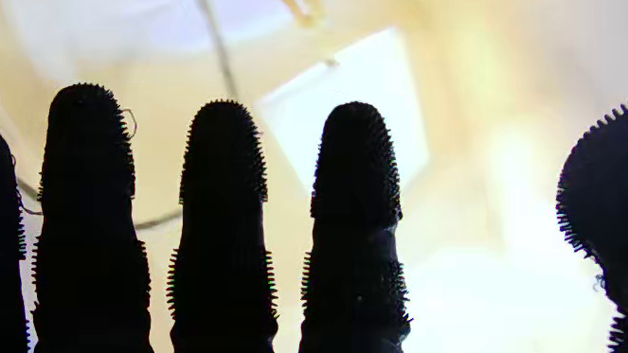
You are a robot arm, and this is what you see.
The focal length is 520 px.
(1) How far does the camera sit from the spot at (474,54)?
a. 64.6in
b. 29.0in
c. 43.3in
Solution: b
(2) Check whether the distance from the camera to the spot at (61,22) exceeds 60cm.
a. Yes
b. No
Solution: b
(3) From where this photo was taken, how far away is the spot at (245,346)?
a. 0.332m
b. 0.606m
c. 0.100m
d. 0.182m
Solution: c
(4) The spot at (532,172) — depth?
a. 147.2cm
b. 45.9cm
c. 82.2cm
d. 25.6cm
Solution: c
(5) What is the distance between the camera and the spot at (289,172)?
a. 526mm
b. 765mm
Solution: a
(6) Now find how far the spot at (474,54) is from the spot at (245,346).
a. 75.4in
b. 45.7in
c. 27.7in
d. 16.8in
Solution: c
